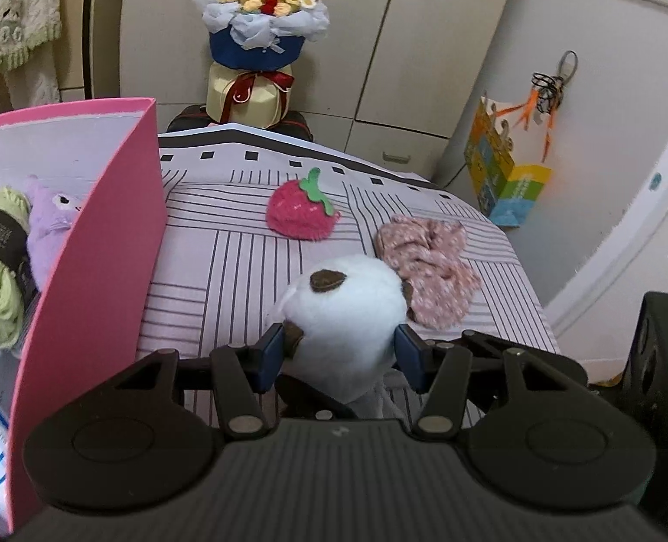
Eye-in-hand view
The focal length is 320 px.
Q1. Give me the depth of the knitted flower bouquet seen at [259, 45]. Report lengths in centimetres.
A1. 45.7 centimetres.

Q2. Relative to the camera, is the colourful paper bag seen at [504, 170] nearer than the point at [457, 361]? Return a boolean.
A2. False

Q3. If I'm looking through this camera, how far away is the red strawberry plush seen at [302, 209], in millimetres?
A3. 257 millimetres.

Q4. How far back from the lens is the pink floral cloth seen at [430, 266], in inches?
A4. 9.4 inches.

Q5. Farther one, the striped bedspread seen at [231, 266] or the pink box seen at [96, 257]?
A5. The striped bedspread.

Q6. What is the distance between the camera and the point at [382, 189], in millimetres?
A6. 383 millimetres.

